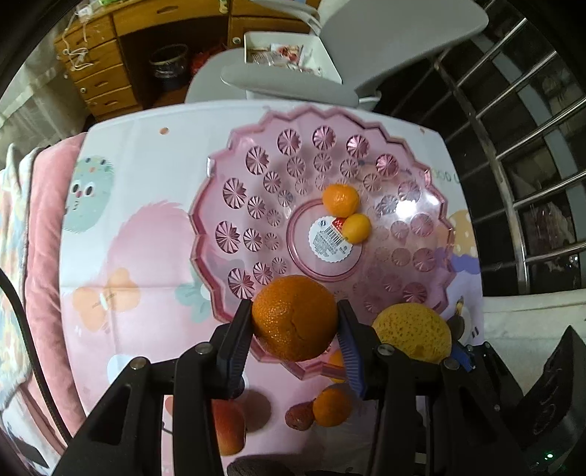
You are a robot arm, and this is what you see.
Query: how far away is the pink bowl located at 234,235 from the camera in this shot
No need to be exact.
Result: Roughly 203 millimetres from the viewpoint.
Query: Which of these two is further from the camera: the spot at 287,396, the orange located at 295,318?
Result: The spot at 287,396 is deeper.
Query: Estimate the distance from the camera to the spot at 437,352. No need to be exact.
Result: Depth: 106 millimetres.
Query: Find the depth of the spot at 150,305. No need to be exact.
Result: Somewhere near 205 millimetres.
